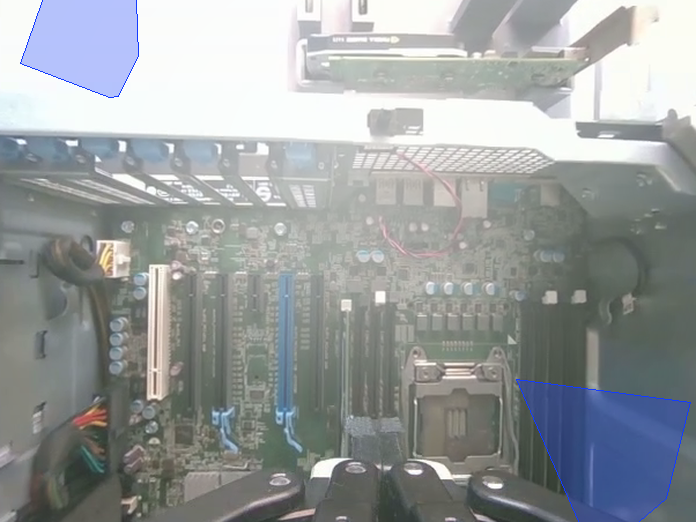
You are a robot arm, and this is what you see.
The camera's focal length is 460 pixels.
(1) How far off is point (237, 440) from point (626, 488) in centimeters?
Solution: 24.9 cm
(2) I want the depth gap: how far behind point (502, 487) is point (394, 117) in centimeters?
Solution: 7.2 cm
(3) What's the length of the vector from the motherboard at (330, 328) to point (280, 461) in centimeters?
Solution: 9.6 cm
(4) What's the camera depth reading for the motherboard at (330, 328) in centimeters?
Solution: 31.1 cm
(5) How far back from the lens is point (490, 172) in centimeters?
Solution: 27.7 cm
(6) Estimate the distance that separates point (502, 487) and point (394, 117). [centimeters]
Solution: 12.1 cm
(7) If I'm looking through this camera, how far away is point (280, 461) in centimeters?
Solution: 30.7 cm
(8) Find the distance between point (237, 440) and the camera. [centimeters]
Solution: 30.6 cm
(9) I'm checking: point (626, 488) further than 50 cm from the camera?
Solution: No
